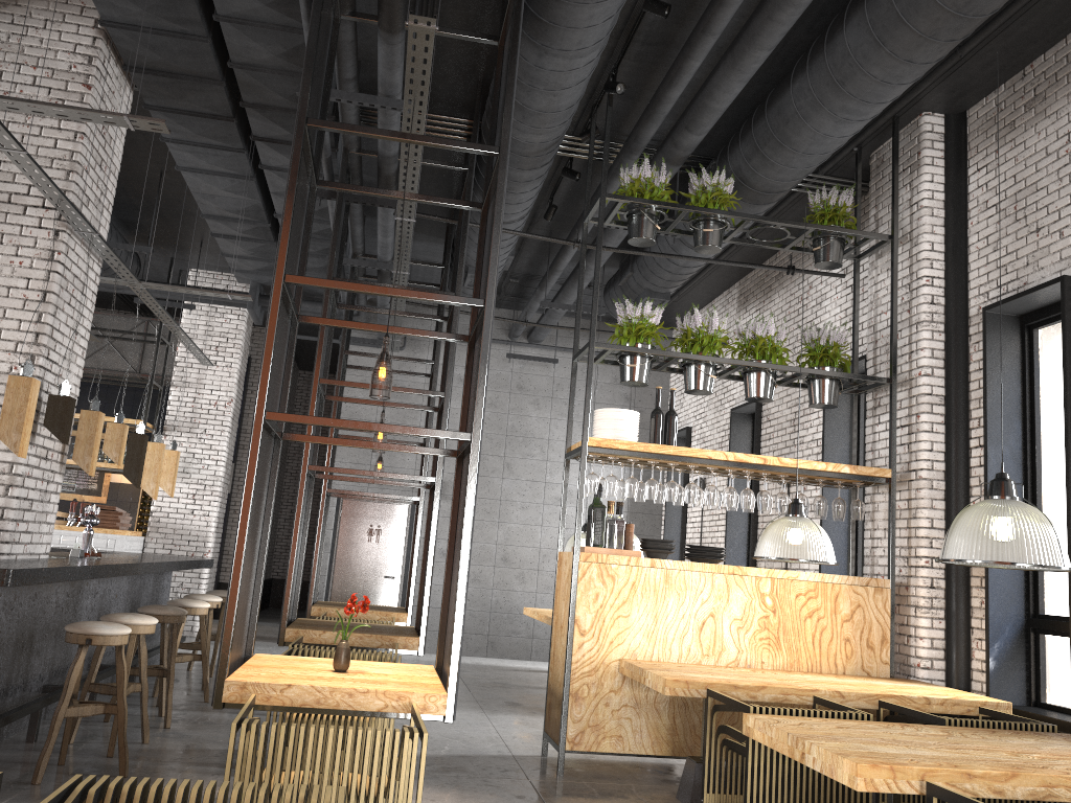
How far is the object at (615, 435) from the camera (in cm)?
675.3
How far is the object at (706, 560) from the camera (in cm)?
668.1
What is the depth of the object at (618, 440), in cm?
674.5
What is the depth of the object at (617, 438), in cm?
675.0
